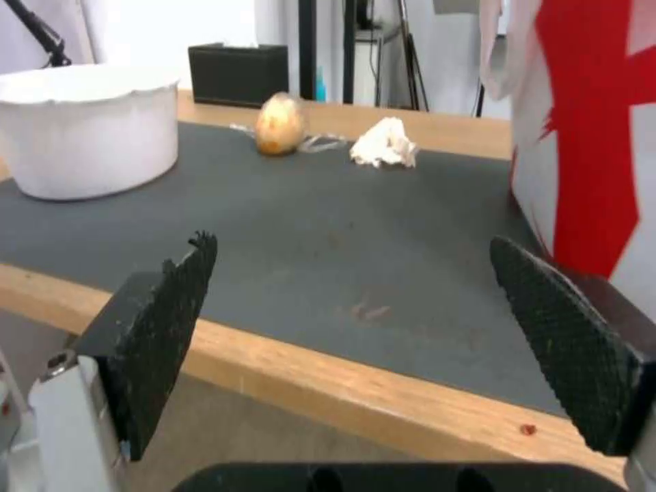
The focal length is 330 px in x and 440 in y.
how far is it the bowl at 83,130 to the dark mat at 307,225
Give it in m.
0.258 m
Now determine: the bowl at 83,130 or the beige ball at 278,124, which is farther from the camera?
the beige ball
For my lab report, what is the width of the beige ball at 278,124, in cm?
7.8 cm
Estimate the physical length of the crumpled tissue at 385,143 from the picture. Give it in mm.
87 mm
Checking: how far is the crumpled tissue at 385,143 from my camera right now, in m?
0.521 m
